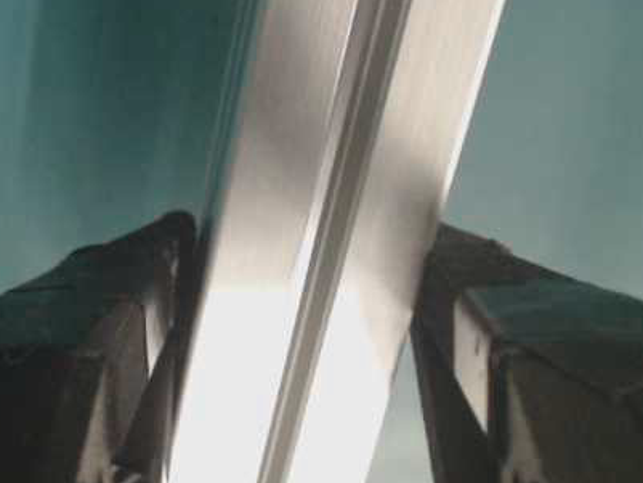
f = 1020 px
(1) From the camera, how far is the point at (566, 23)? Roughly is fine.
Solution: About 24cm.
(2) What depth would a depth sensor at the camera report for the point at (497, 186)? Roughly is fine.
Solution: Around 25cm.
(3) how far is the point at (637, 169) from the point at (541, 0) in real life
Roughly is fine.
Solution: About 5cm.
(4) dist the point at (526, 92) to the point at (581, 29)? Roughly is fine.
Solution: Estimated: 2cm.
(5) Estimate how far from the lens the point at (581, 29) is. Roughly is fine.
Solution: About 24cm.
